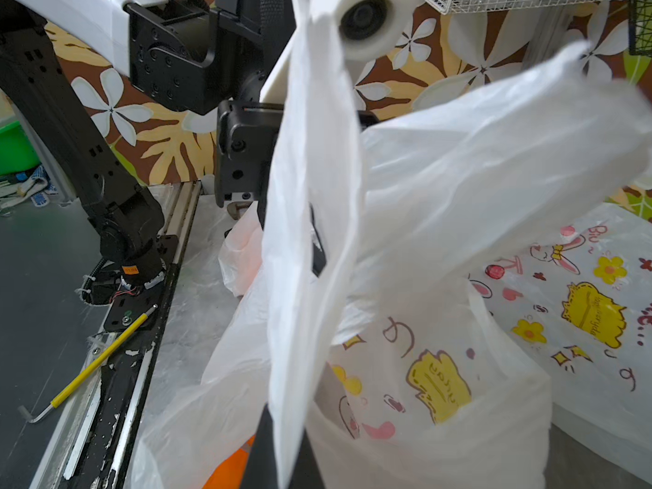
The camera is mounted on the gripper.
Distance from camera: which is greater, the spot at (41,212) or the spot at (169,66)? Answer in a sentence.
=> The spot at (41,212) is the farther one.
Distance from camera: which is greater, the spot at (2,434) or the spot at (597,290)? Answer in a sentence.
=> The spot at (597,290) is the farther one.
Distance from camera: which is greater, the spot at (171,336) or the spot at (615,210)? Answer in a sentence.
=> The spot at (615,210) is the farther one.
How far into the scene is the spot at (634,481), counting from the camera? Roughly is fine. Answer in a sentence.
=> The spot at (634,481) sits about 13 in away.
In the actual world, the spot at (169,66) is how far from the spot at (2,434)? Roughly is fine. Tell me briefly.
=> Roughly 17 in.
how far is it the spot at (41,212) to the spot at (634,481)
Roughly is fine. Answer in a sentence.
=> That's roughly 39 in.
